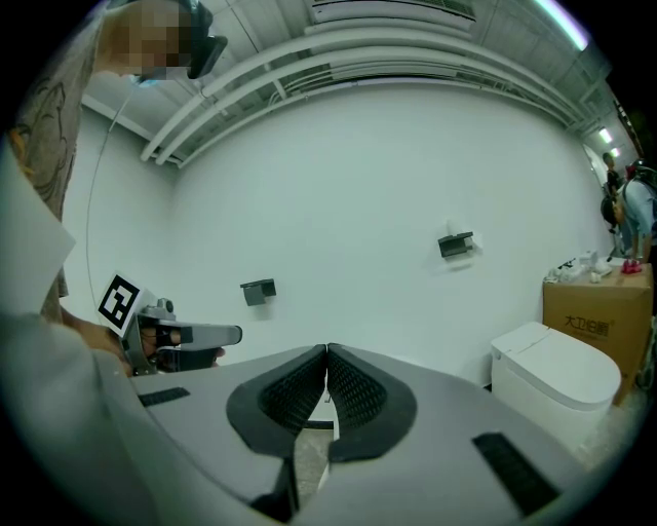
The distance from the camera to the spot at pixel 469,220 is 70.5 cm.
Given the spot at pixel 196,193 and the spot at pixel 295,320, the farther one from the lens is the spot at pixel 196,193.
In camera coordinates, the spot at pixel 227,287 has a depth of 96.9 cm.
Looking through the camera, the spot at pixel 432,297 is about 72.7 cm away.
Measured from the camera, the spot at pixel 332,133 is 90.7 cm away.
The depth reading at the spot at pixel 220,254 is 100.2 cm.
